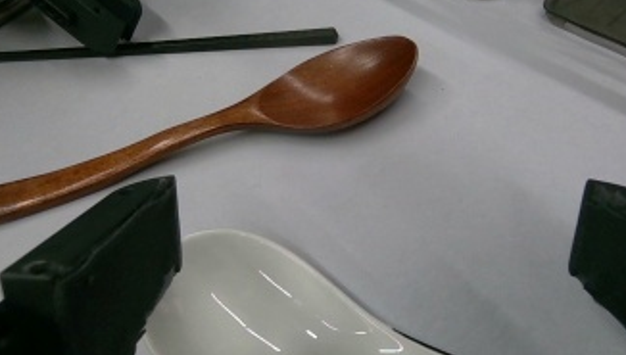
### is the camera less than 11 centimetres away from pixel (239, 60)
No.

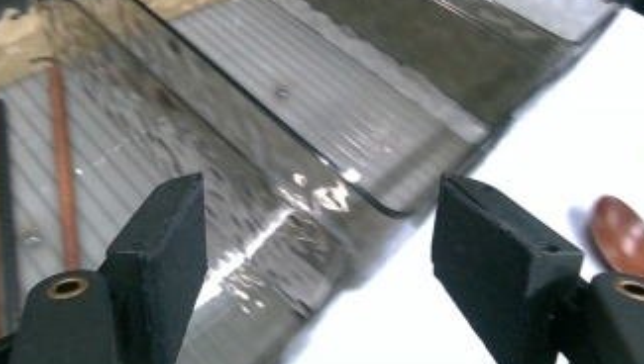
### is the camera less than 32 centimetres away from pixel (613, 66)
No.

